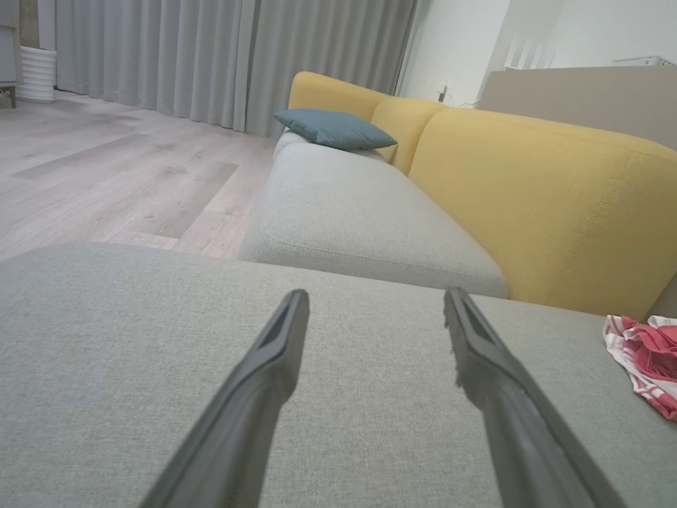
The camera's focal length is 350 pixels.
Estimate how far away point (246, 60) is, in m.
3.191
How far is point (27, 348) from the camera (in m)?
0.243
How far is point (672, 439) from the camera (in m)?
0.326
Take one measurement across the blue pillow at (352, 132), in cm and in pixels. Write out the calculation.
Physical size ≈ 64.2 cm
Opposite edges: (275, 117), (396, 141)
Apparent size = √((396 - 275)² + (141 - 117)²) = 123 px
